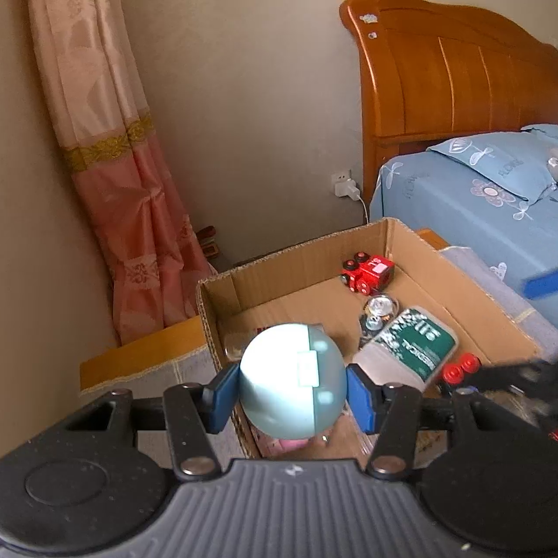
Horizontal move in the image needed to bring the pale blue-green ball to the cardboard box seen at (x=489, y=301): right.
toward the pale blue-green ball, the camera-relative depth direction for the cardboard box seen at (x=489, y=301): closer
